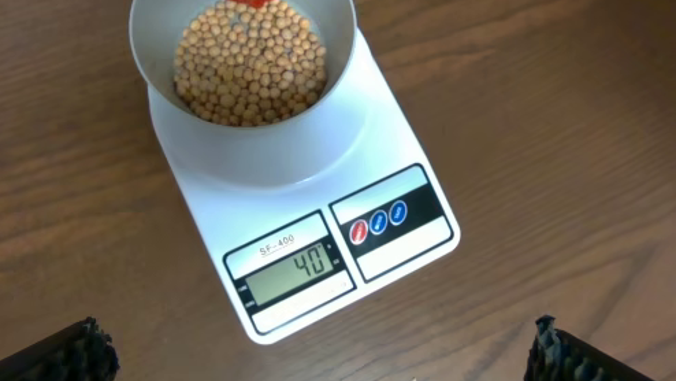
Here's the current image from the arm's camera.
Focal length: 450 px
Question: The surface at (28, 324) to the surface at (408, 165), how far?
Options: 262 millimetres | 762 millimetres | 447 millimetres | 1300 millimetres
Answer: 262 millimetres

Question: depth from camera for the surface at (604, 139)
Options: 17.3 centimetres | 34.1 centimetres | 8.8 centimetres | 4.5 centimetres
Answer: 34.1 centimetres

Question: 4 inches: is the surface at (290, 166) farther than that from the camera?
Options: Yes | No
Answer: Yes

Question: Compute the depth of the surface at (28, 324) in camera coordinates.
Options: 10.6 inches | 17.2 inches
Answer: 10.6 inches

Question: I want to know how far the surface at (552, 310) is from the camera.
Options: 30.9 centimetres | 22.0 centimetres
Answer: 30.9 centimetres

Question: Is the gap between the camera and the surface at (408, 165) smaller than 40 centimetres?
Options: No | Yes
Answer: Yes

